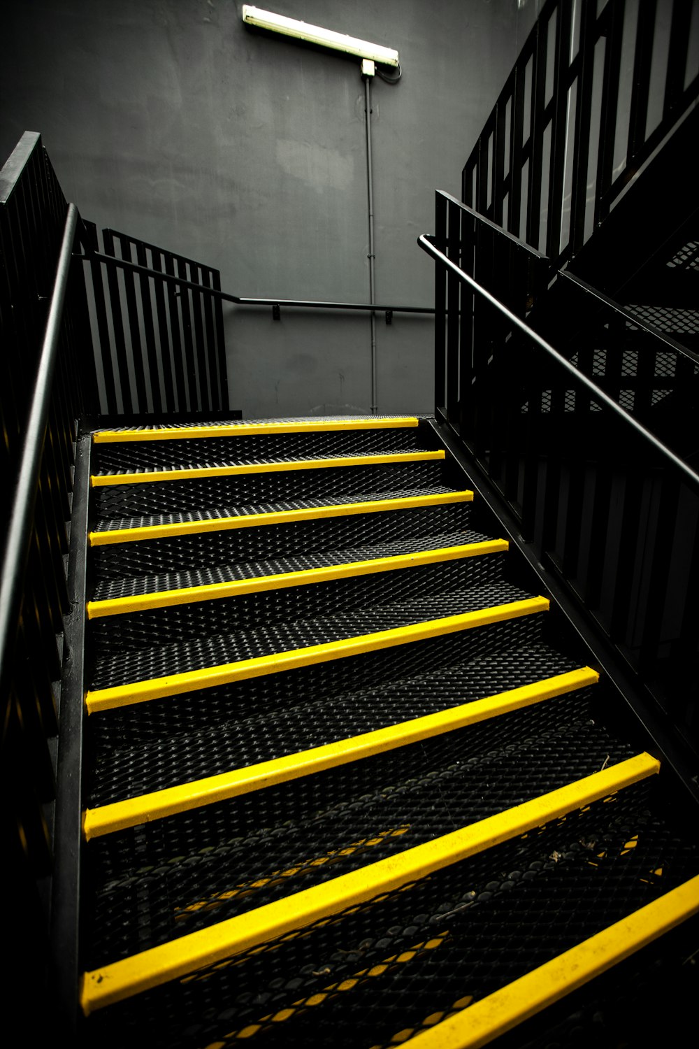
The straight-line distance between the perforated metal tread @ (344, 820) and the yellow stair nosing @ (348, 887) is 0.14 m.
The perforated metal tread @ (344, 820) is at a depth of 1.23 m.
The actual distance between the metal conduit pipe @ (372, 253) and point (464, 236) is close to 1.59 m.
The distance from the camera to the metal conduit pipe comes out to 3.53 m.
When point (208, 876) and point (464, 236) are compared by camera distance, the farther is point (464, 236).
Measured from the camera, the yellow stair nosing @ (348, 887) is 1.10 m away.
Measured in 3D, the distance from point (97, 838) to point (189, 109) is 3.40 m.
